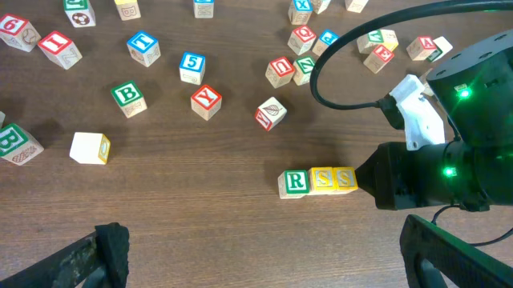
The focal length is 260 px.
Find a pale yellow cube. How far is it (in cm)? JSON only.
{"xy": [89, 148], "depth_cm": 29.3}
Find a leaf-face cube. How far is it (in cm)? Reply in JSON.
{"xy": [271, 114], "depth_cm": 35.5}
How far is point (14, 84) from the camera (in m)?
0.337
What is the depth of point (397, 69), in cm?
47.7
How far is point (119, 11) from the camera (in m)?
0.391
